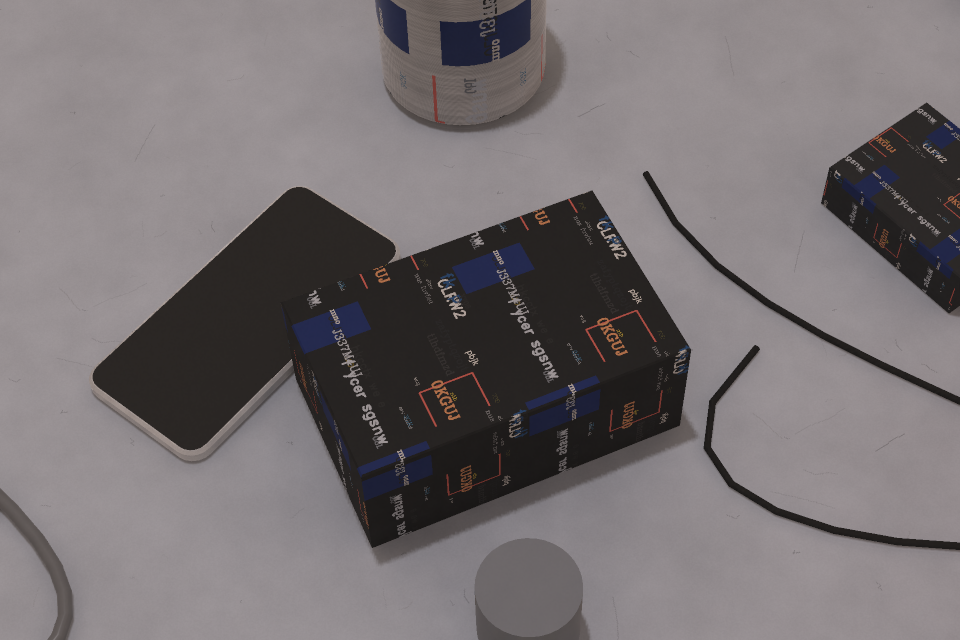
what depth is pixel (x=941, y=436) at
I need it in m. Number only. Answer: 0.778
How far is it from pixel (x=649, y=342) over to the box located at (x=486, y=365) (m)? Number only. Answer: 0.072
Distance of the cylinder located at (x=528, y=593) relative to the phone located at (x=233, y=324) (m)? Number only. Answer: 0.213
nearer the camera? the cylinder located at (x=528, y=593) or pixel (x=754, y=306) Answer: cylinder located at (x=528, y=593)
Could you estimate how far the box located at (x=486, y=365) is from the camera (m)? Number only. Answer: 0.727
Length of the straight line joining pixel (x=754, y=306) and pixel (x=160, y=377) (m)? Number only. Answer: 0.288
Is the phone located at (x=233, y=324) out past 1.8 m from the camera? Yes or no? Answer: no
